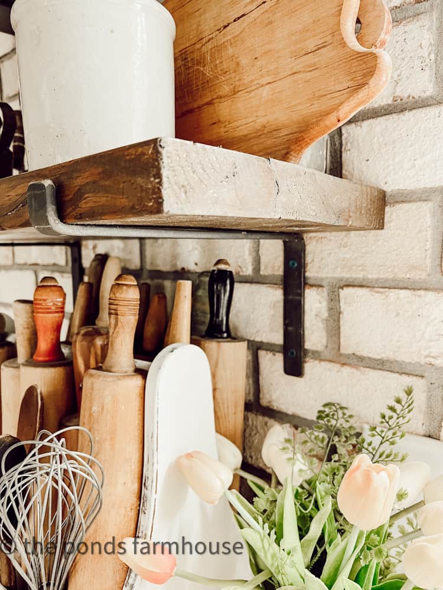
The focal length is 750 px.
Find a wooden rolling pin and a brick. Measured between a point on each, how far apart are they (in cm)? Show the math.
Wooden rolling pin: pixel (225, 356), depth ≈ 82.0 cm
Brick: pixel (338, 389), depth ≈ 80.3 cm
Offset in the image plane ≈ 12.6 cm
Depth offset = 82.0 - 80.3 = 1.7 cm
Distance = √(offset in the image plane² + depth offset²) = √(12.6² + 1.7²) = 12.7 cm
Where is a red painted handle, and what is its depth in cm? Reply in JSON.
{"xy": [48, 320], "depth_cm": 79.1}
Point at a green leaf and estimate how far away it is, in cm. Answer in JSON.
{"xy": [292, 527], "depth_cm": 65.9}
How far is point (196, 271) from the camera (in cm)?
92.7
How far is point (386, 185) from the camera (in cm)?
75.0
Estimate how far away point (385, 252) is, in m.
0.76
